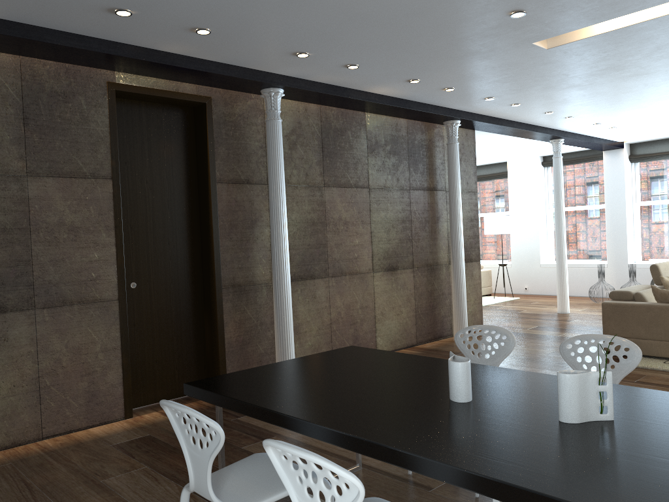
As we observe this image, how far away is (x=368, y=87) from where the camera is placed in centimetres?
611

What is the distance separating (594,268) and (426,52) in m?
8.20

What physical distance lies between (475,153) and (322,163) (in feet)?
9.89

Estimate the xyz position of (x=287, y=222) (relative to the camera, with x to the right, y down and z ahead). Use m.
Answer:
(-0.49, -0.30, 6.04)

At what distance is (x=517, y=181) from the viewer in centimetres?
1276

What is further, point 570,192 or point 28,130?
point 570,192

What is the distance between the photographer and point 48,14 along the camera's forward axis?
3.84 meters

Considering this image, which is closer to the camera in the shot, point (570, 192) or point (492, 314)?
point (492, 314)

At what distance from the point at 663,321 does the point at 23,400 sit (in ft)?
19.4

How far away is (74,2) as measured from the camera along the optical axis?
3679 millimetres

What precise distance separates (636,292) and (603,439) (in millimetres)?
5056

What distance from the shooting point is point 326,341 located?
6383 mm

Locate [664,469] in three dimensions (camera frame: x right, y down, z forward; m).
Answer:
(0.93, 0.61, 1.63)

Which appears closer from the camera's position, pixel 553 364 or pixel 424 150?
pixel 553 364

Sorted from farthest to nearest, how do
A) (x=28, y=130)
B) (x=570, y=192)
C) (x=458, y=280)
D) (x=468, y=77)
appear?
(x=570, y=192)
(x=458, y=280)
(x=468, y=77)
(x=28, y=130)

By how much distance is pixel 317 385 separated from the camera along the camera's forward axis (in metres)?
2.74

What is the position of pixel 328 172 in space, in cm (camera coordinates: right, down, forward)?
(-6, -88, 645)

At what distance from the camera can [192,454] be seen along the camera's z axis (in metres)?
2.28

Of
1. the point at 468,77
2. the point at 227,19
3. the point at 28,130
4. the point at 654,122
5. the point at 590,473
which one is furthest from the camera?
the point at 654,122

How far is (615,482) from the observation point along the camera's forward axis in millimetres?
1565

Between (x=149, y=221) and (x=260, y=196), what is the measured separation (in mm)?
1124

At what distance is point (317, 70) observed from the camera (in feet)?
17.7

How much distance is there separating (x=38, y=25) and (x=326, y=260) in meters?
3.51
